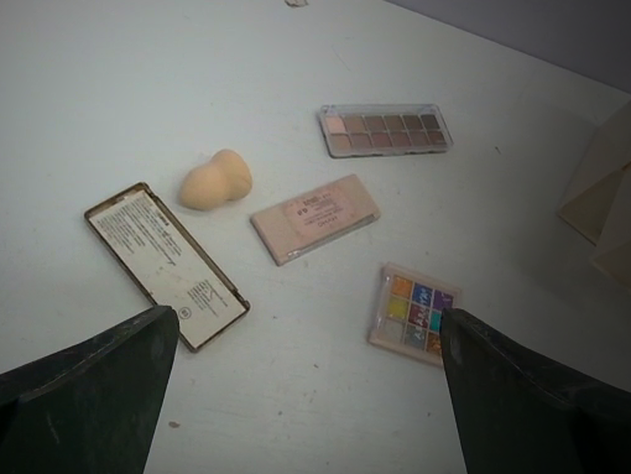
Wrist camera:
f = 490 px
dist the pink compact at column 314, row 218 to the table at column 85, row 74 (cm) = 22.5
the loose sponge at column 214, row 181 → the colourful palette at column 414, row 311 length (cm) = 18.8
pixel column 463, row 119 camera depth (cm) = 51.8
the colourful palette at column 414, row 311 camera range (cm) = 39.3
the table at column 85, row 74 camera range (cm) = 41.2
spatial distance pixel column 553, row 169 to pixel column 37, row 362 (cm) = 54.0
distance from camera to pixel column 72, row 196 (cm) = 36.1
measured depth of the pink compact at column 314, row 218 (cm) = 39.9
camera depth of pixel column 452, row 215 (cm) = 45.4
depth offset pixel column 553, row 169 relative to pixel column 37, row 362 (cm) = 42.7
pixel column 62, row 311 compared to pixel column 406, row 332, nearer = pixel column 62, row 311
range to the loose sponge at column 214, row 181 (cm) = 36.5
